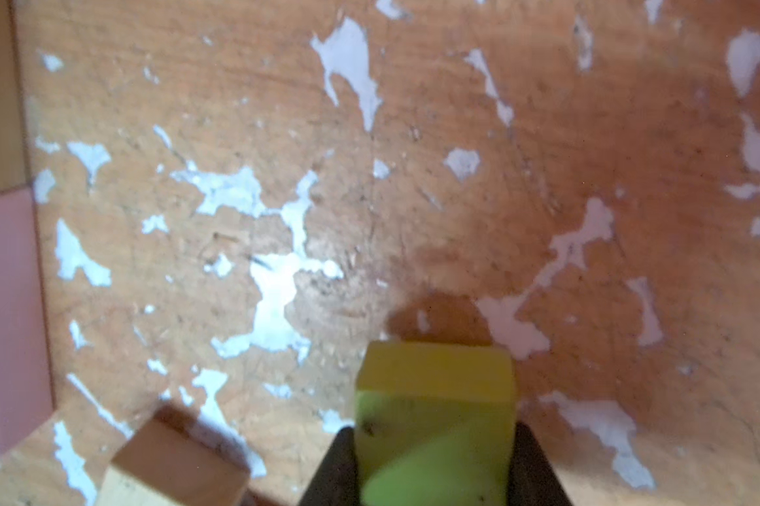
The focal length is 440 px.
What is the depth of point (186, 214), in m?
0.098
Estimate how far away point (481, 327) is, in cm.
9.5
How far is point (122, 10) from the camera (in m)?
0.088
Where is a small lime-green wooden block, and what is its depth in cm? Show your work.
Position in the image: (437, 394)
Opposite edges: (358, 471), (507, 471)
Span in pixels = 507 - 358 = 149 px
Actual span ~ 2.8 cm
Depth = focal length * actual span / span in pixels = 440 * 2.8 / 149 = 8.3 cm
